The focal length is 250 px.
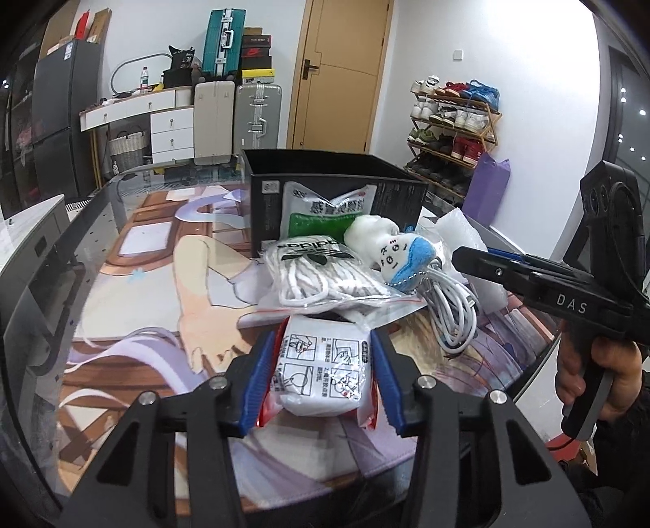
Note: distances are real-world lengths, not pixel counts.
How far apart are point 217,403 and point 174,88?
2.00 m

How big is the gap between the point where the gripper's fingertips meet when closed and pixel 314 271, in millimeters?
36

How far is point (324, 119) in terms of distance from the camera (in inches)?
85.07

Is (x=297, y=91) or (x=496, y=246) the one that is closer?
(x=496, y=246)

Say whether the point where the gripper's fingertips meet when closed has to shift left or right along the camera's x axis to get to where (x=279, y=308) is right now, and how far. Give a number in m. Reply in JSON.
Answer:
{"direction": "left", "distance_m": 0.023}

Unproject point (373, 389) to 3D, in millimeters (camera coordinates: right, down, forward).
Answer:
(22, 53, 101)

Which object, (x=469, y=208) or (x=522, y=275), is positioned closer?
(x=522, y=275)

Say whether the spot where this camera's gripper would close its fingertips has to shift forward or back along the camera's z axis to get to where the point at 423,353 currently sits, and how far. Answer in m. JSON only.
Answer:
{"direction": "forward", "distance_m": 0.020}

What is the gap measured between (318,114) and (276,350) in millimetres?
2535

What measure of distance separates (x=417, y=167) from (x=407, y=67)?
1.18m

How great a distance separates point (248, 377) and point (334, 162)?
282 mm

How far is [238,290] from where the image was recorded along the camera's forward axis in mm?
177

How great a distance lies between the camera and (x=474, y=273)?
15.1cm

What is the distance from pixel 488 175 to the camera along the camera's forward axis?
1127 mm

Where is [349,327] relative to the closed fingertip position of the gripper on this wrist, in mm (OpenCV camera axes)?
(13, -6, -10)

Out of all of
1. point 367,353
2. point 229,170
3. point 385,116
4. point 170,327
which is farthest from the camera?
point 385,116

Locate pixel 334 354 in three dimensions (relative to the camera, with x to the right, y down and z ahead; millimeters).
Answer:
(5, 39, 109)

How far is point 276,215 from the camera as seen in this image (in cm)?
19.2

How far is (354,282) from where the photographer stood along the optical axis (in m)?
0.14

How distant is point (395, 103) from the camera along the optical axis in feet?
6.63

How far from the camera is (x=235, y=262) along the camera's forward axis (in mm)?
203

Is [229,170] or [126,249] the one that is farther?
[229,170]

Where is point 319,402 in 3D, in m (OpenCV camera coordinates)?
(-0.002, 0.055, 0.093)

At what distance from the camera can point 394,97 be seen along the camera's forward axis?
6.582 feet

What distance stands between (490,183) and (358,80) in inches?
69.15

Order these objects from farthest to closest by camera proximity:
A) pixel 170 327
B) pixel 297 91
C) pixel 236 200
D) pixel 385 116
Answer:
pixel 385 116 > pixel 297 91 > pixel 236 200 > pixel 170 327

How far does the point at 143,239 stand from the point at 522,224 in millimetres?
1748
